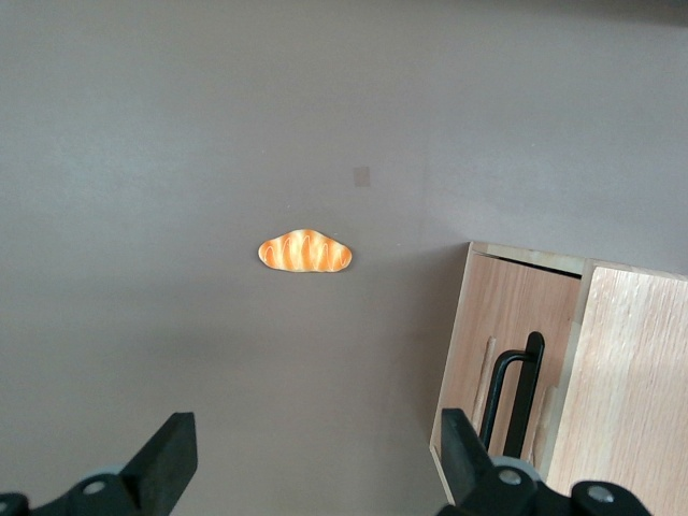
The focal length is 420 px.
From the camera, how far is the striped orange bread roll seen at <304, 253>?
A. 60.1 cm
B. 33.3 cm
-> A
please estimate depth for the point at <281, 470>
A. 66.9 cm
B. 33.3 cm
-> A
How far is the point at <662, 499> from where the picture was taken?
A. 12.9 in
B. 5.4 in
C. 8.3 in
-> A
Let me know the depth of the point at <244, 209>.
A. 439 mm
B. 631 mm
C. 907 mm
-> B
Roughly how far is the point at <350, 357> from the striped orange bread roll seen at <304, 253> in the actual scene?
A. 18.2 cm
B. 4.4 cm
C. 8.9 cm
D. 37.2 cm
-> A
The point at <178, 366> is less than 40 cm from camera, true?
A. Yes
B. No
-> B
